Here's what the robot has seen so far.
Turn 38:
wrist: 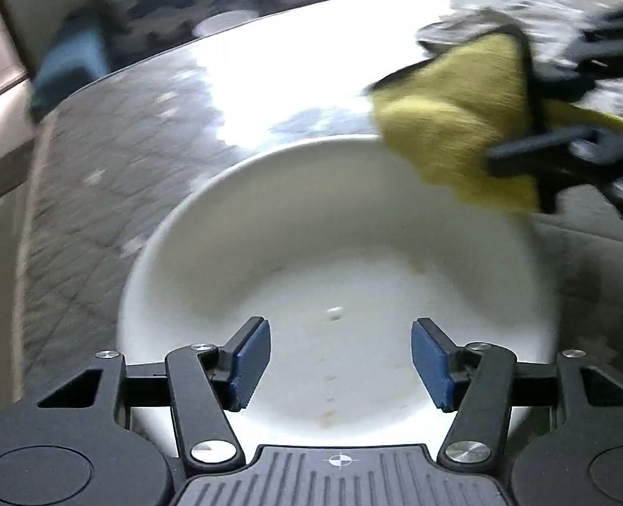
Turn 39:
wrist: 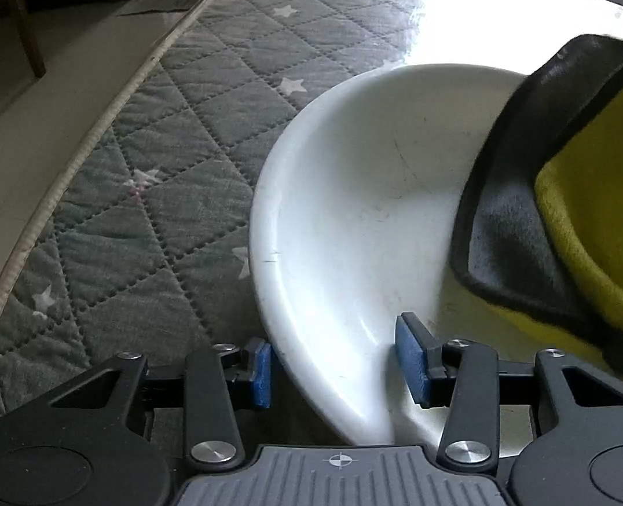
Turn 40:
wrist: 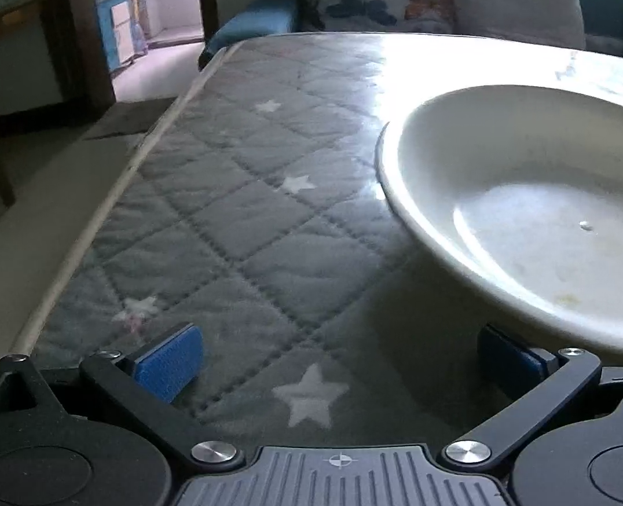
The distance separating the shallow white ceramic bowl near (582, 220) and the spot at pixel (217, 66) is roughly 0.397 m.
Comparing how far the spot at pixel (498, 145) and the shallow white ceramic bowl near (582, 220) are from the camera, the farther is the spot at pixel (498, 145).
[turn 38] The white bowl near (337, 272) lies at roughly 0.259 m from the camera.
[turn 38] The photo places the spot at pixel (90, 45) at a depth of 1.128 m.
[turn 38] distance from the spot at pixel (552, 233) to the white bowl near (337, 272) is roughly 0.144 m
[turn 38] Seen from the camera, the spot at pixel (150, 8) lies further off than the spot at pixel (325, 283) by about 1.097 m.
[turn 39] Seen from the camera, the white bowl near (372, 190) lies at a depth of 0.205 m.
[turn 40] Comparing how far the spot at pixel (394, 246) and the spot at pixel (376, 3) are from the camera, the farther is the spot at pixel (376, 3).
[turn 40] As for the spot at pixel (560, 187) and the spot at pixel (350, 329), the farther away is the spot at pixel (560, 187).
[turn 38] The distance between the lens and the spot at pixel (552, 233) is 0.252 m.
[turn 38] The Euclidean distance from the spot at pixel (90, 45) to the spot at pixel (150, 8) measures 0.356 m.
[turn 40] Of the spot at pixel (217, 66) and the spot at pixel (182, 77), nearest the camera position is the spot at pixel (217, 66).
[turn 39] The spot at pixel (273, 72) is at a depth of 0.283 m.
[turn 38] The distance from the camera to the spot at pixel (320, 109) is 0.384 m.
